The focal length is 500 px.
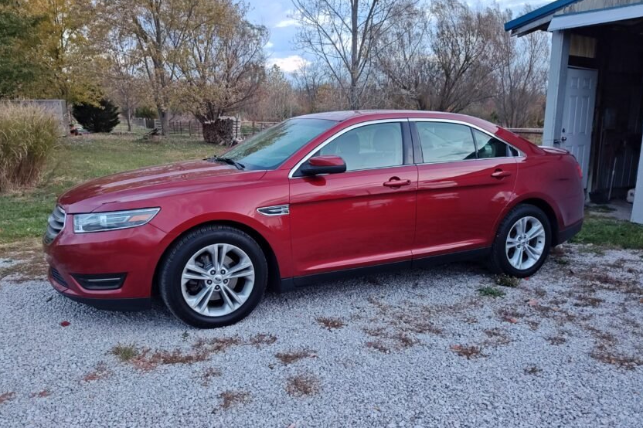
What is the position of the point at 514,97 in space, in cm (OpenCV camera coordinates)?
(1079, -650, 2840)

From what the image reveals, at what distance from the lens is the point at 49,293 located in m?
4.37

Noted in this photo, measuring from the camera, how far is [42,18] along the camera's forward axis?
16469 mm

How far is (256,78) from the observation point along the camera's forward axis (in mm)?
25208

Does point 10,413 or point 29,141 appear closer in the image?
point 10,413

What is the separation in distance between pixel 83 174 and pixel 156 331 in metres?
9.88

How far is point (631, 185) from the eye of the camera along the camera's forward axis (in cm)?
966

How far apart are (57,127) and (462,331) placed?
9.47m

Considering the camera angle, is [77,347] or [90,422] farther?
[77,347]

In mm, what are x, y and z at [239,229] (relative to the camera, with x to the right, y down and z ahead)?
(-606, 113, 3744)

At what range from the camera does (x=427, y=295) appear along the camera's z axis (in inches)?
174

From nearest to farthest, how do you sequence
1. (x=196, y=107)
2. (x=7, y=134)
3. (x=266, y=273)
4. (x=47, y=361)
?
(x=47, y=361), (x=266, y=273), (x=7, y=134), (x=196, y=107)

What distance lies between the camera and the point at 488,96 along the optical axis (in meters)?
27.9

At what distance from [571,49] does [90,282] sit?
770 centimetres

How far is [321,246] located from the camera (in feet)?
13.0

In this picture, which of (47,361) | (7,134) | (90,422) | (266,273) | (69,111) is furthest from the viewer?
(69,111)

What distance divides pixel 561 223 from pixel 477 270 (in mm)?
933

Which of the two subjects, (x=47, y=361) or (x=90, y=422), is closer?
(x=90, y=422)

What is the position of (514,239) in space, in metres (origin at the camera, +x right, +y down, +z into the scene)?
(1.84, 0.24, 4.81)

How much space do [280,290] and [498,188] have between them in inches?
88.1

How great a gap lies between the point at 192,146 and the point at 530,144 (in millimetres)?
20276

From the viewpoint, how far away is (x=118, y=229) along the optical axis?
3412 mm

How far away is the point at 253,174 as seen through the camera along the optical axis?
3.85m
